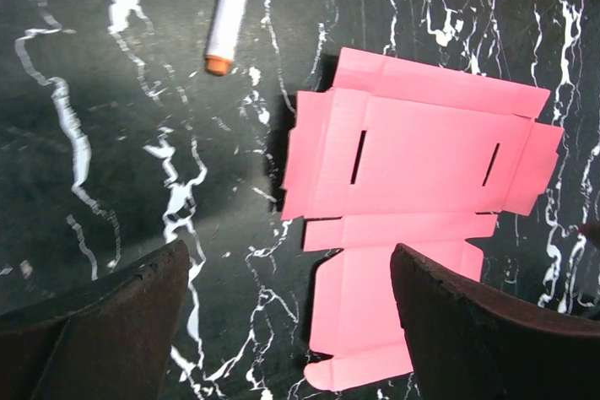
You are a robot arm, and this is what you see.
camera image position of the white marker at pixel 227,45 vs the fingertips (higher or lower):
higher
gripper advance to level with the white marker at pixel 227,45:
9 centimeters
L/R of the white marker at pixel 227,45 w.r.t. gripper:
left
